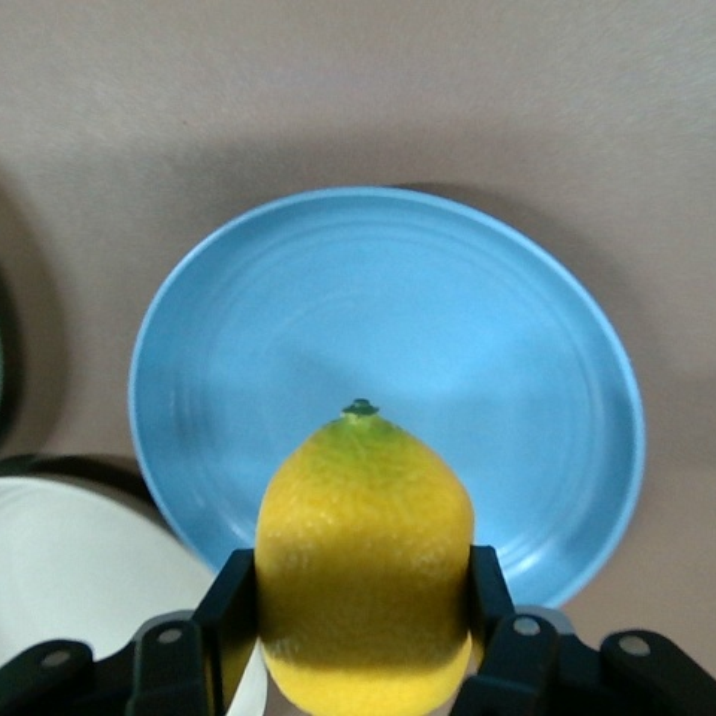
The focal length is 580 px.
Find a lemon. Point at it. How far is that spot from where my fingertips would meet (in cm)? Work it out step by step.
Where the fingertips would meet: pixel (363, 570), depth ≈ 16.4 cm
Lemon: pixel (364, 560), depth ≈ 13.1 cm
Forward = object depth - fingertip depth = 13.1 - 16.4 = -3.3 cm
Right of the fingertips ≈ 0.2 cm
Down from the fingertips ≈ -1.4 cm
Total distance = sqrt(forward^2 + right^2 + down^2) = sqrt((-3.3)^2 + 0.2^2 + (-1.4)^2) = 3.6 cm
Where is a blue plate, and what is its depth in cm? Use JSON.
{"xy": [413, 358], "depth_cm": 22.6}
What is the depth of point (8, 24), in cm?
21.3
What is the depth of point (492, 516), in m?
0.243
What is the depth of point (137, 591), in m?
0.295
